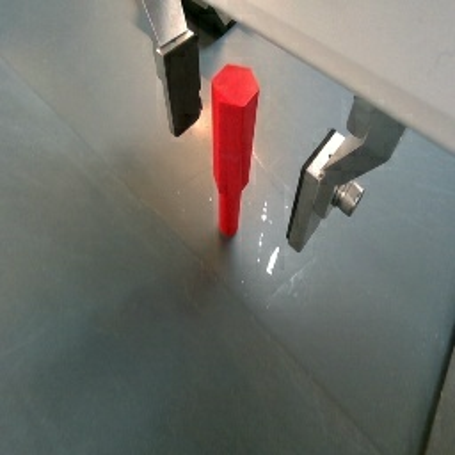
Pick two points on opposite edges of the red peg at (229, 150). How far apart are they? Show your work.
True size: about 2.0 cm
Edges: (214, 150), (251, 150)
Size in the image = 251 - 214 = 37 px
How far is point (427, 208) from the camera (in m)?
0.223
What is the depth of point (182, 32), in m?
0.144
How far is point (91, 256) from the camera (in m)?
0.141
